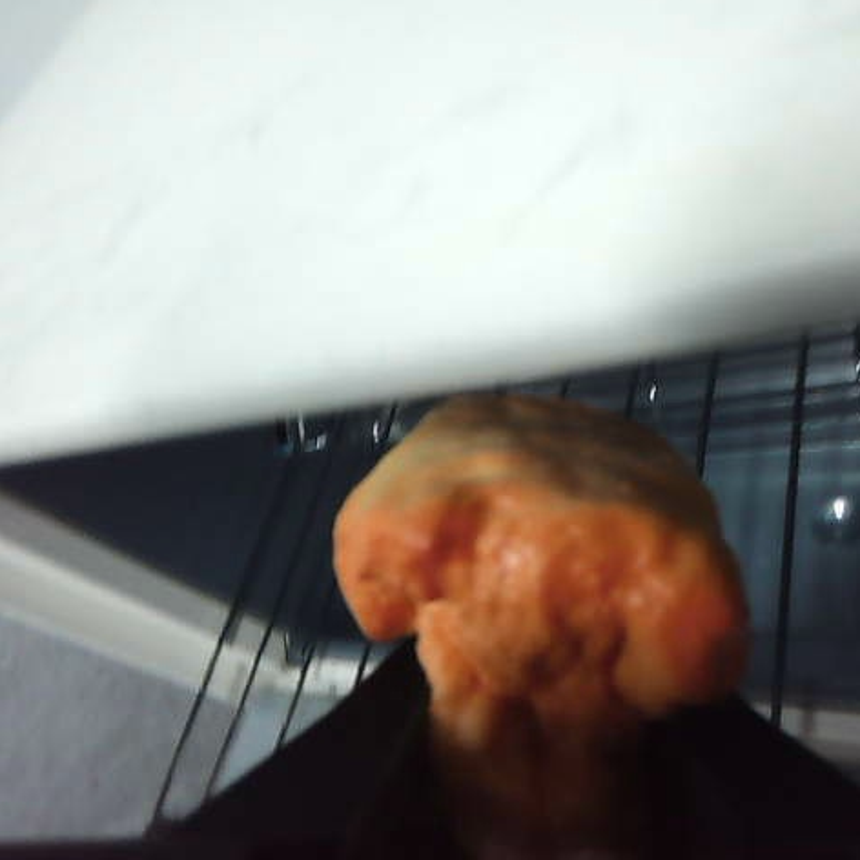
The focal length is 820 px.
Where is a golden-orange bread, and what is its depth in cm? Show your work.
Location: (534, 536)
Endpoints: (426, 671), (715, 512)
Size in pixels = √((715 - 426)² + (671 - 512)²) = 330 px
Actual size ≈ 3.4 cm
Depth = focal length × actual size / size in pixels = 820 × 3.4 / 330 = 8.4 cm
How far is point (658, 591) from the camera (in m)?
0.08
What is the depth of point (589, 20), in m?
0.08
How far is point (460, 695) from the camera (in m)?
0.08
